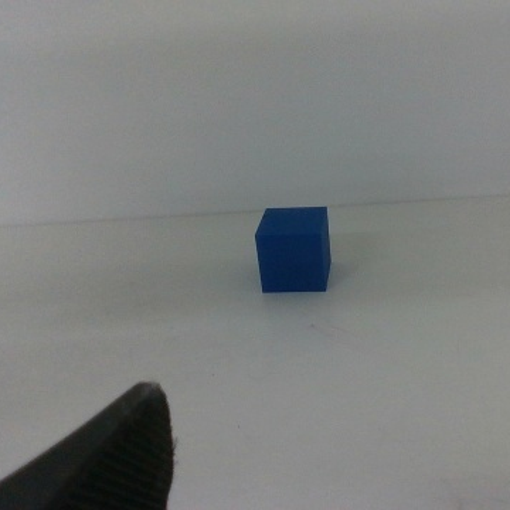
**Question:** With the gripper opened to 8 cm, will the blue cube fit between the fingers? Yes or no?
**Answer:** Yes

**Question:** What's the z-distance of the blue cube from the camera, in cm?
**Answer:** Roughly 47.5 cm

